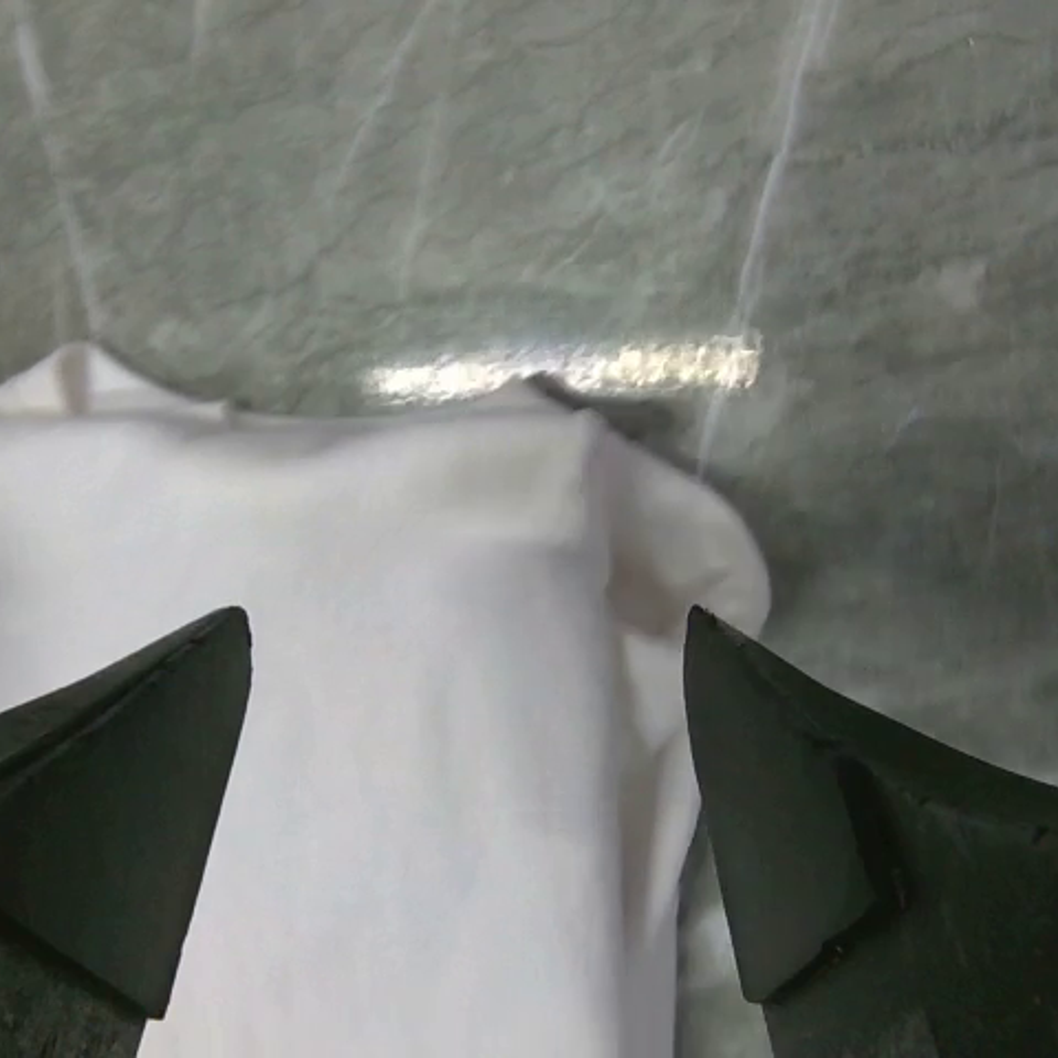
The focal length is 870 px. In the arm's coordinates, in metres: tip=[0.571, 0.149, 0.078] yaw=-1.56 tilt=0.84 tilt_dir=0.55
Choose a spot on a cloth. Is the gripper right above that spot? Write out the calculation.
Cloth: at (455, 832)
Spot straight below the gripper: (532, 598)
Offset right in the picture ~ -0.019 m
Offset up in the picture ~ -0.055 m
Picture right, in the arm's axes = (cos(yaw), sin(yaw)) = (cos(-1.56), sin(-1.56)) = (0.011, -1.000)
Picture up, in the arm's axes = (-sin(yaw), cos(yaw)) = (1.000, 0.011)
Move = offset right * picture right + offset up * picture up = -0.019 * (0.011, -1.000) + (-0.055) * (1.000, 0.011) = (-0.055, 0.018) m
Target = tip + move = (0.571, 0.149) + (-0.055, 0.018) = (0.516, 0.167) m
Distance to move = sqrt((-0.055)**2 + 0.018**2) = 0.058 m
Lined up (within 0.02 m)? 0.058 >= 0.02, so no
